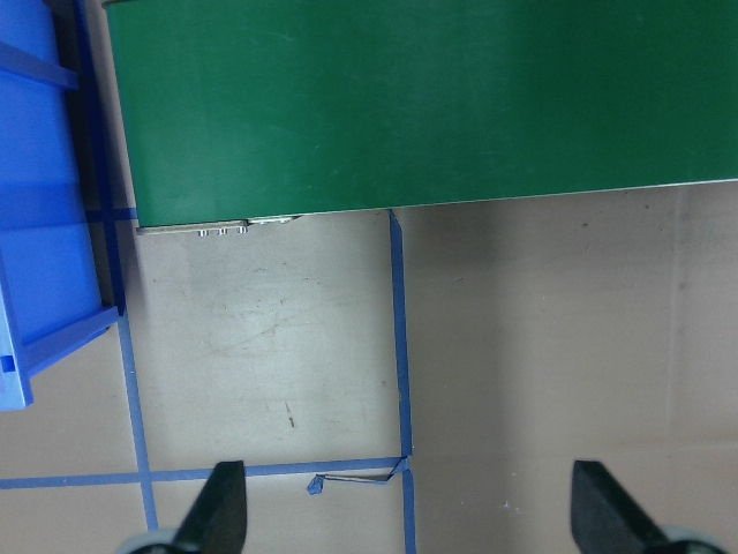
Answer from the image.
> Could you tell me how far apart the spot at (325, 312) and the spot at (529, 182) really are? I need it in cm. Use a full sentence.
Between the spot at (325, 312) and the spot at (529, 182), the distance is 19.8 cm.
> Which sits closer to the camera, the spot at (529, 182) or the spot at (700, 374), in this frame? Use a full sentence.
Comparing the spot at (529, 182) with the spot at (700, 374), the nearer to the camera is the spot at (529, 182).
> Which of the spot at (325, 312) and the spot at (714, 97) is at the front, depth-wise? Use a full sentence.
Measured from the camera, the closer of the spot at (325, 312) and the spot at (714, 97) is the spot at (714, 97).
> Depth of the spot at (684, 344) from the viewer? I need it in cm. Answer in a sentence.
The distance from the camera to the spot at (684, 344) comes out to 46.8 cm.
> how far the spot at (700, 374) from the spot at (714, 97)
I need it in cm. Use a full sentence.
The real-world distance between the spot at (700, 374) and the spot at (714, 97) is approximately 24.3 cm.
